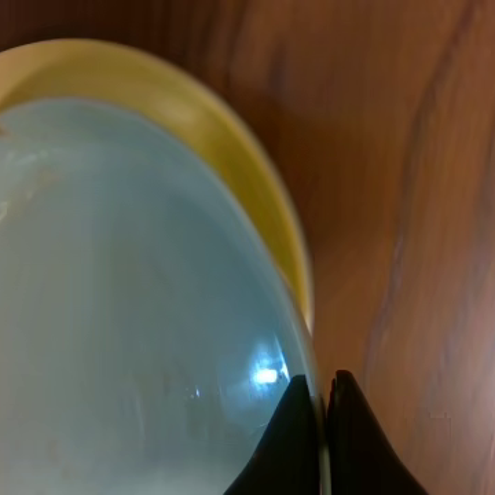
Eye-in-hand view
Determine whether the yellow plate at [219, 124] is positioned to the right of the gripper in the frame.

Nope.

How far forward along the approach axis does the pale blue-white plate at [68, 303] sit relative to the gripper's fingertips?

4.9 cm.

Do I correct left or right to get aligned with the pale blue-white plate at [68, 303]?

Left.

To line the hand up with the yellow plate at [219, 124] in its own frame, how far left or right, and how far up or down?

Left: 3.4 cm and up: 4.4 cm.

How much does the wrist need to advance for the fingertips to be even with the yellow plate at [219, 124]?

9.4 cm.

